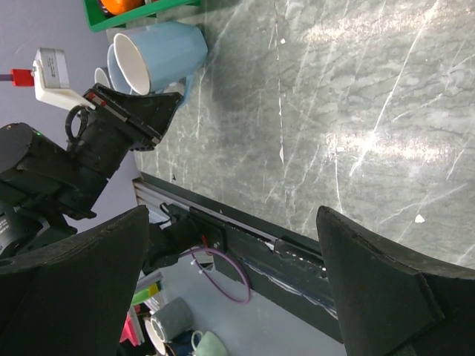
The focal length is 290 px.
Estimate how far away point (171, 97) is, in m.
0.407
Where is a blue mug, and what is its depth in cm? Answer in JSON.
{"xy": [159, 55], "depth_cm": 37.2}
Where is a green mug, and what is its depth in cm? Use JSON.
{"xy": [210, 345], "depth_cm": 71.8}
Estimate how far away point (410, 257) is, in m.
0.081
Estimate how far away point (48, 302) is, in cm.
7.3
